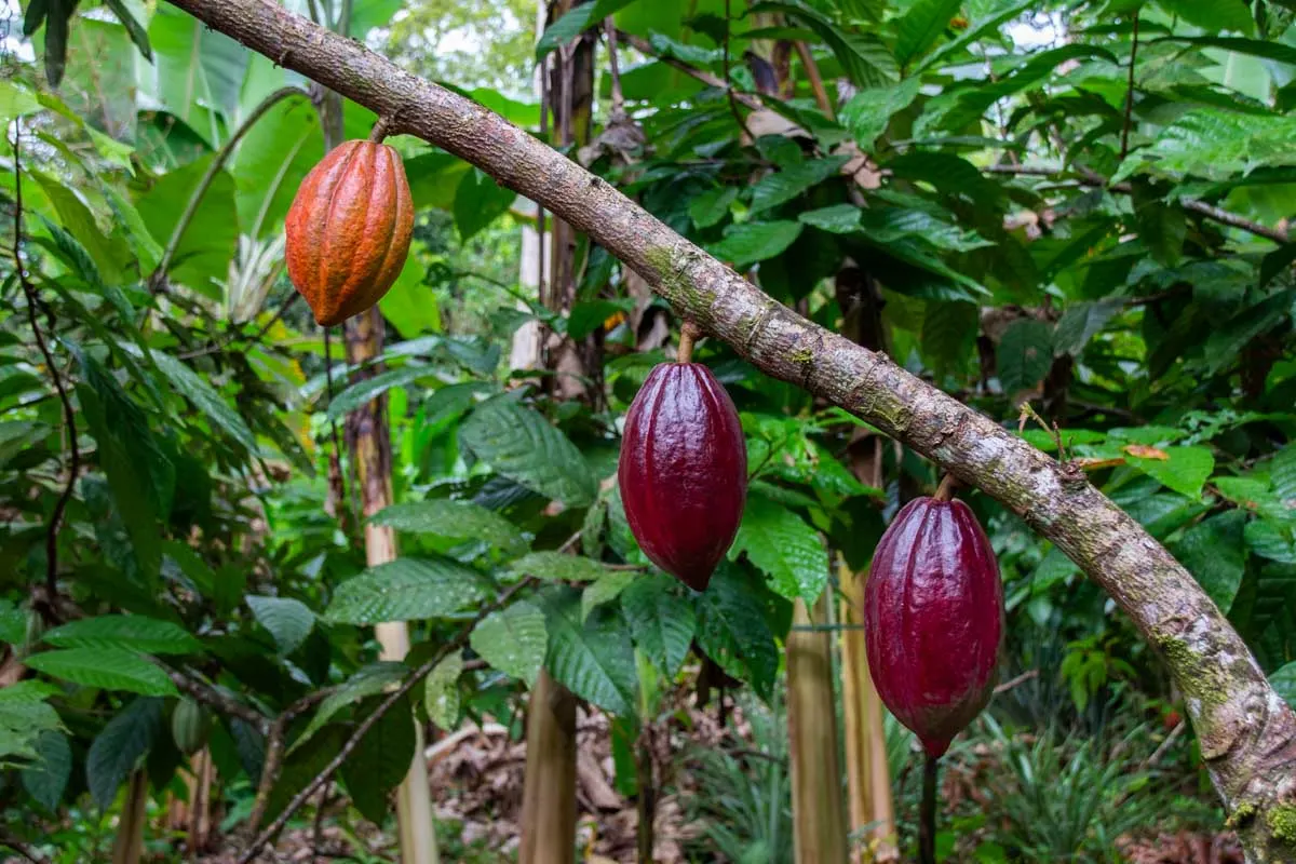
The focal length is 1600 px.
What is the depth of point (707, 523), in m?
1.102
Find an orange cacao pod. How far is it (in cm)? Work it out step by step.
Pixel: (349, 229)
Edges: (324, 325), (372, 142)
Span in the image = √((372 − 324)² + (325 − 142)²) = 189 px
Physical span ≈ 13.7 cm
Distance from the camera = focal length × physical span ÷ span in the image = 1600 × 13.7 ÷ 189 = 116.0 cm
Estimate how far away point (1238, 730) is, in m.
0.996
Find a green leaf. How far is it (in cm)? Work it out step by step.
Pixel: (407, 592)
Edges: (329, 604), (484, 580)
Span in the image = √((484 − 329)² + (604 − 580)²) = 157 px
Physical span ≈ 19.0 cm
Distance from the camera = focal length × physical span ÷ span in the image = 1600 × 19.0 ÷ 157 = 193.6 cm
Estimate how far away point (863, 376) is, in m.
1.058
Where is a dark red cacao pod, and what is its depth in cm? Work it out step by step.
Pixel: (933, 619)
Edges: (933, 500), (933, 754)
Span in the image = 754 − 500 = 254 px
Physical span ≈ 17.2 cm
Distance from the camera = focal length × physical span ÷ span in the image = 1600 × 17.2 ÷ 254 = 108.3 cm
